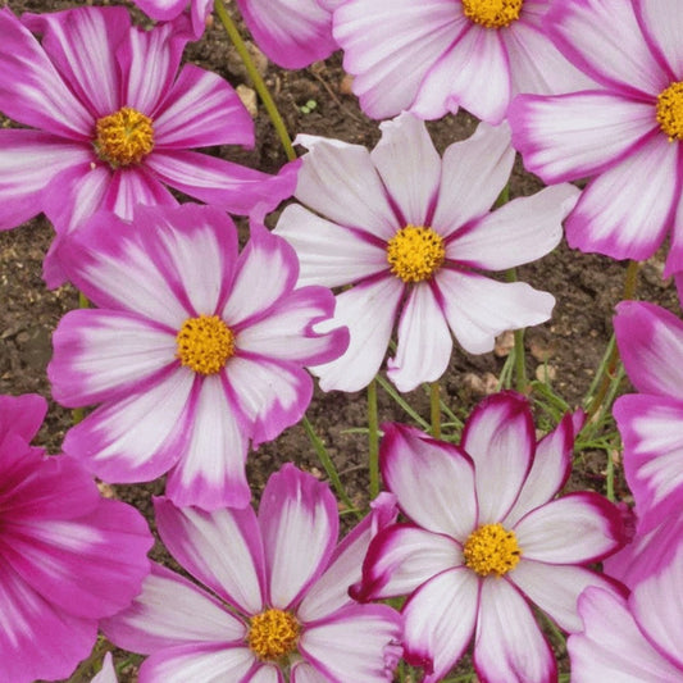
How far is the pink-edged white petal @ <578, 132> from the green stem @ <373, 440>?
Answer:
10.3 cm
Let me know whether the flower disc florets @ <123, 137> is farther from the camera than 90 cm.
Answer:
no
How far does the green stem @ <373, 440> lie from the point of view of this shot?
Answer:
Around 51.7 cm.
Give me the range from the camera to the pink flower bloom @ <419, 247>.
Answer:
That's 49.3 cm.
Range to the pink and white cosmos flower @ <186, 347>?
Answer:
Roughly 47.1 cm from the viewpoint.
